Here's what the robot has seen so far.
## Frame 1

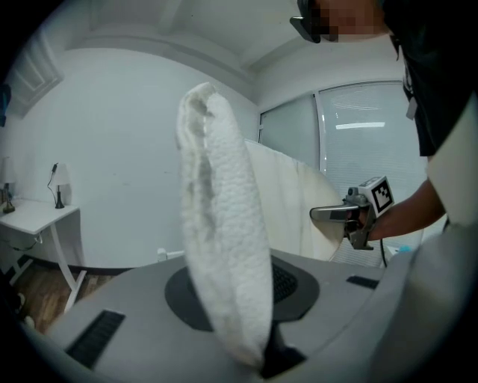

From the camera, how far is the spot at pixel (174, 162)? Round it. 1.1 m
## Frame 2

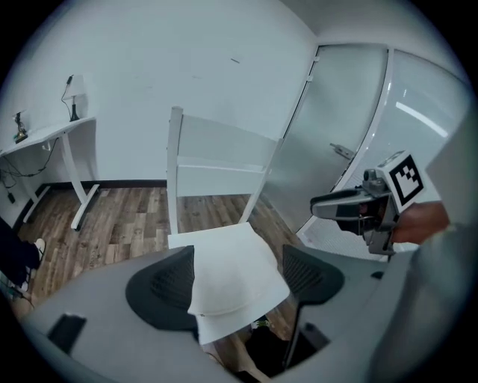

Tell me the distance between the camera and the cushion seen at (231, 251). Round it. 0.4 m
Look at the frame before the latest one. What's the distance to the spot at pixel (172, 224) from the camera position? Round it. 1.2 m
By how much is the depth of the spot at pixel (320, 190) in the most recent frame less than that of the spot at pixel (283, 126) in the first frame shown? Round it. 0.3 m
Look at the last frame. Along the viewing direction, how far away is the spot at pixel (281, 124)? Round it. 1.4 m
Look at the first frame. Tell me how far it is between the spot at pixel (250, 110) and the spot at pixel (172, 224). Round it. 2.0 m
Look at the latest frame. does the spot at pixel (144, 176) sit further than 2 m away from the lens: Nope
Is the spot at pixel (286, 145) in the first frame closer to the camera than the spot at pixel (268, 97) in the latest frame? Nope
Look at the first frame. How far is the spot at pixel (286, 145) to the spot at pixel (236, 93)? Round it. 1.1 m
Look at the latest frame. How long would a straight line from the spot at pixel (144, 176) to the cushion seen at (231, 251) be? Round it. 1.3 m
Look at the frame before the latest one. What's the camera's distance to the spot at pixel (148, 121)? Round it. 0.9 m
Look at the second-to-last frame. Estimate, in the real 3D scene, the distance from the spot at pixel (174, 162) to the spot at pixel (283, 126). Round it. 1.5 m
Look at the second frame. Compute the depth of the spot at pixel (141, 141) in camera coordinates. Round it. 0.9 m
